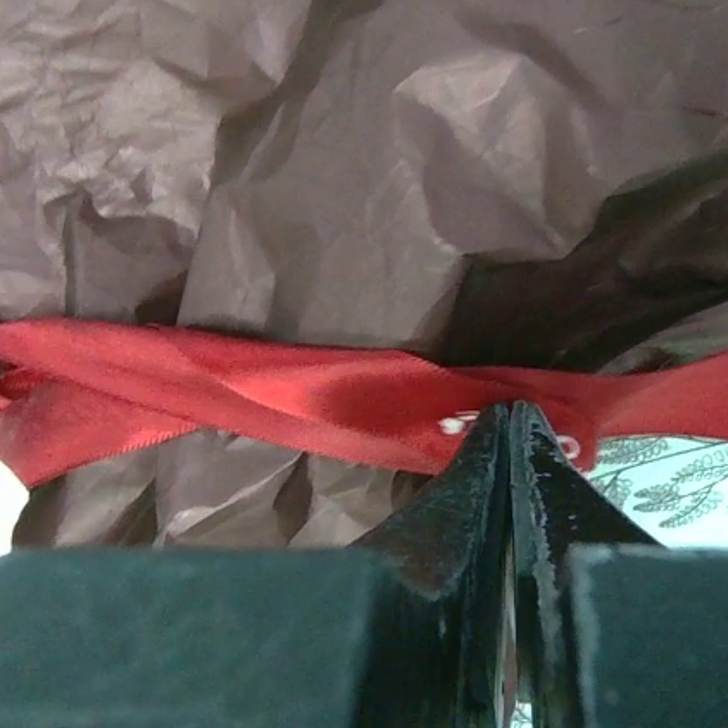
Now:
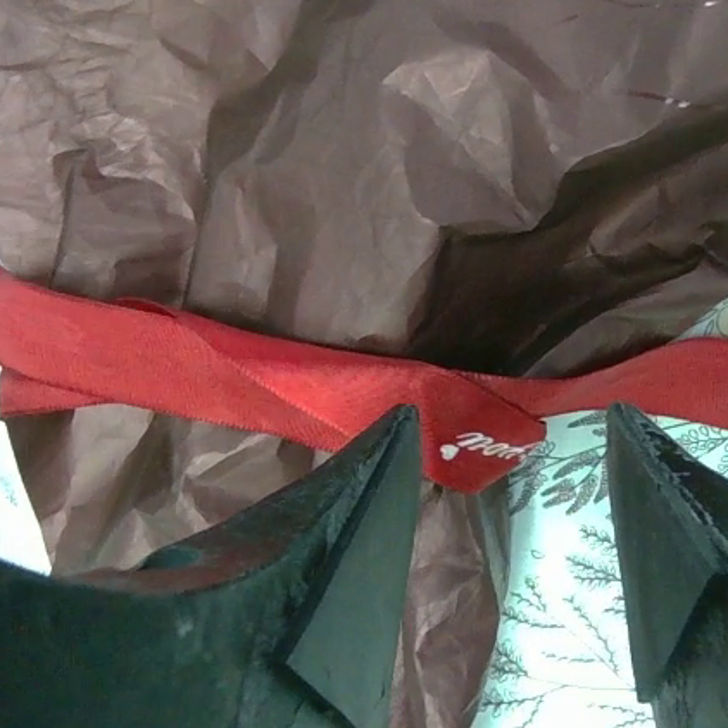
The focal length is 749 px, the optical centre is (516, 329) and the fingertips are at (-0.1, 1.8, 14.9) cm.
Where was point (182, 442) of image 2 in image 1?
[164, 495]
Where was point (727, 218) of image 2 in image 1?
out of view
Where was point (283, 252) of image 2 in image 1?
[282, 280]
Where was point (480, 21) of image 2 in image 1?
[509, 22]
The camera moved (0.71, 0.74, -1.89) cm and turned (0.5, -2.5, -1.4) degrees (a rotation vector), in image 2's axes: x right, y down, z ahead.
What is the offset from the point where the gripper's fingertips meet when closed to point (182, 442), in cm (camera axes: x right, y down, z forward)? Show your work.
Same point in image 1: (164, 495)
Lens distortion: small
Without the rotation = (164, 495) rotated by (-0.5, 2.5, 1.4) degrees = (199, 490)
Parallax in y = 490 - 442 = 48 px
Pixels from centre = 490 - 329 = 161 px
Depth = (focal length * move down - pixels from centre * move ahead) / parallax = (749 * 0.74 - 161 * (-1.89)) / 48 = (554.26 - (-304.29)) / 48 = 858.55 / 48 = 17.9 cm
Right of the camera = (x - centre x) * depth / focal length = (182 - 516) * 17.9 / 749 = -8.0 cm
Down from the camera = (y - centre y) * depth / focal length = (442 - 329) * 17.9 / 749 = 2.7 cm
From the fingertips = (right, down, depth) - fingertips = (-8.0, 2.7, 17.9) - (-0.1, 1.8, 14.9) = (-7.9, 0.9, 3.0) cm
Between the fingers? no
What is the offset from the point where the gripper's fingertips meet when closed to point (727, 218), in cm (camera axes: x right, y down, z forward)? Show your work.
Same point in image 1: out of view, so can't triangulate
Estimated depth ≈ 14.5 cm
Right of the camera = (x - centre x) * depth / focal length = (727 - 516) * 14.5 / 749 = 4.1 cm
Down from the camera = (y - centre y) * depth / focal length = (218 - 329) * 14.5 / 749 = -2.1 cm
From the fingertips = (right, down, depth) - fingertips = (4.1, -2.1, 14.5) - (-0.1, 1.8, 14.9) = (4.2, -3.9, -0.4) cm
Between the fingers? no
